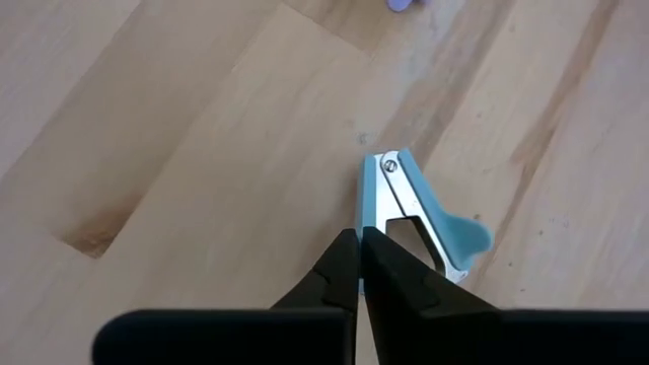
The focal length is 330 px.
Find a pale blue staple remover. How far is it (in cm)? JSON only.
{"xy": [421, 217], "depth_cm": 12.6}
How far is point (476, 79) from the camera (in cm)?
15.2
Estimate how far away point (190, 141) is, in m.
0.132
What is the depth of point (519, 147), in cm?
15.2
